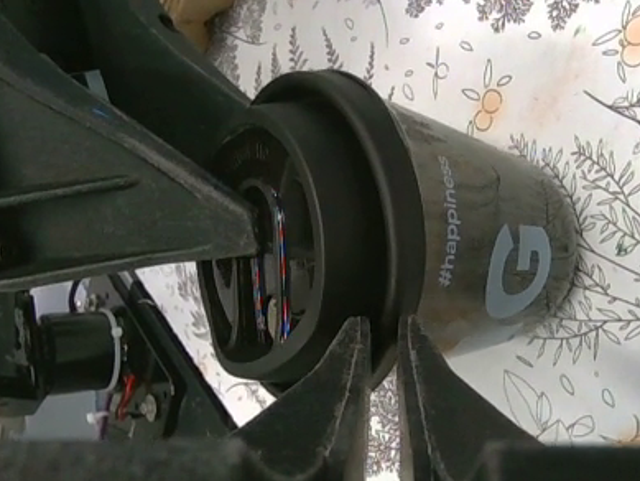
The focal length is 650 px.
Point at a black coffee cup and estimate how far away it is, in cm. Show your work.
Location: (394, 218)
Opposite edges: (373, 91), (395, 337)
Apparent size = √((395 - 373)² + (337 - 91)²) = 247 px
Real size ≈ 6.1 cm
Distance = focal length × real size / apparent size = 650 × 6.1 / 247 = 16.1 cm
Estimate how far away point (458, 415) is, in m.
0.089
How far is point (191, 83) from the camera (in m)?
0.215
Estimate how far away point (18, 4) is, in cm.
19.7
